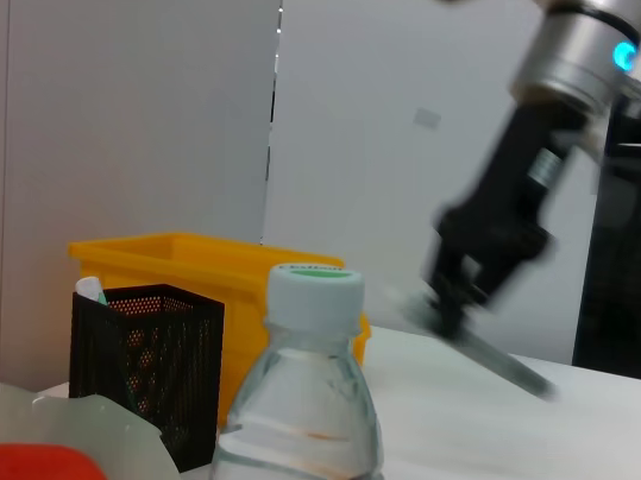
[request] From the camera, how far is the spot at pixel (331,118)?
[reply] Somewhere near 89.7 centimetres.
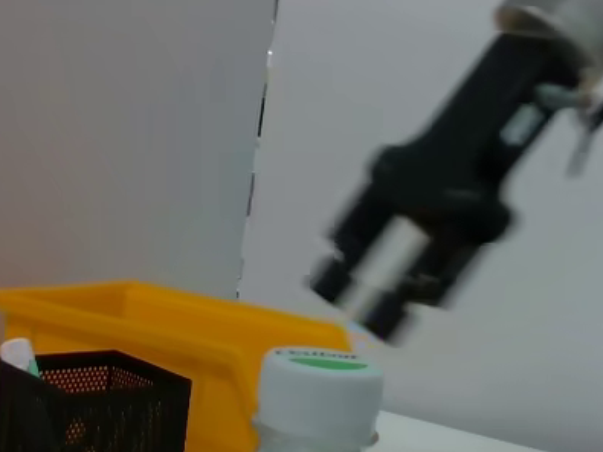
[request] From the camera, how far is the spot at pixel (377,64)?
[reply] Somewhere near 88.9 centimetres.
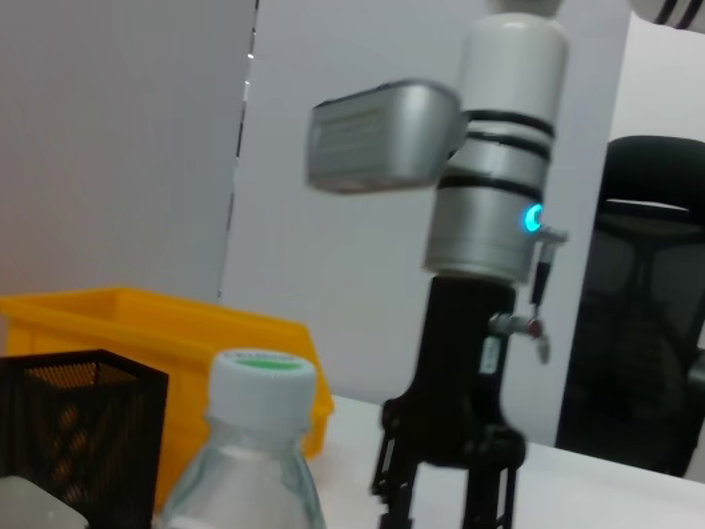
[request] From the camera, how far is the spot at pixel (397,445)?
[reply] Somewhere near 43.0 centimetres.
